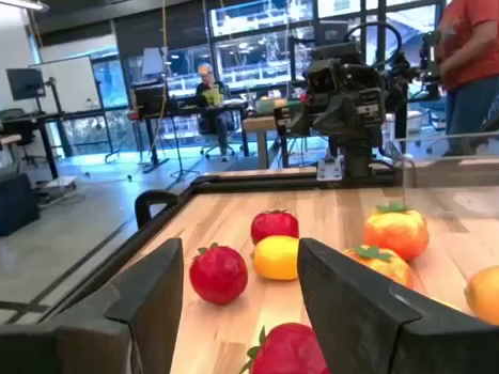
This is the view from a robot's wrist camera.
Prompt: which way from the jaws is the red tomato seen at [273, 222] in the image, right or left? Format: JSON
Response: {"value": "right"}

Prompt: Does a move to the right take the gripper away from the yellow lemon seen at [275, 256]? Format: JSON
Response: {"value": false}

